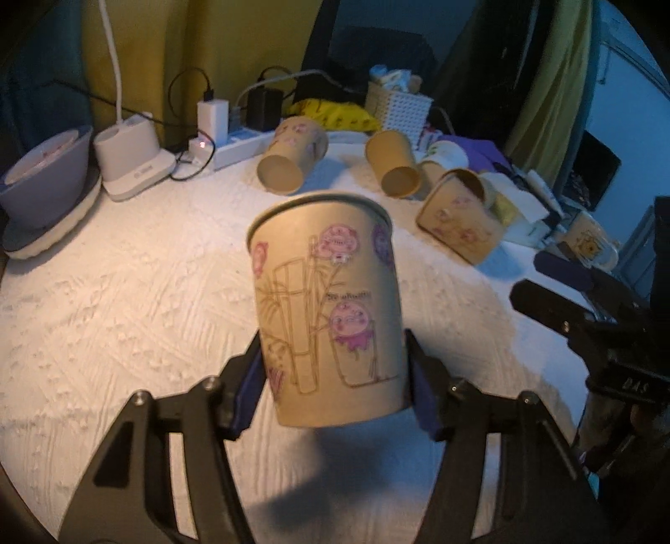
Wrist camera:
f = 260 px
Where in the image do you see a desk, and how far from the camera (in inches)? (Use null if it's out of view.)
(125,301), 5.8 inches
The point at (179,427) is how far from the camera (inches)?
2.5 inches.
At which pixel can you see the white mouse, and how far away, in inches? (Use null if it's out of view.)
null
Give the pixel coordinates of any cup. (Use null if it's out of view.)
(327,309)
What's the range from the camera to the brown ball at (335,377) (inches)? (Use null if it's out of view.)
null
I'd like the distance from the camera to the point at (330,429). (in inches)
About 5.0 inches from the camera.
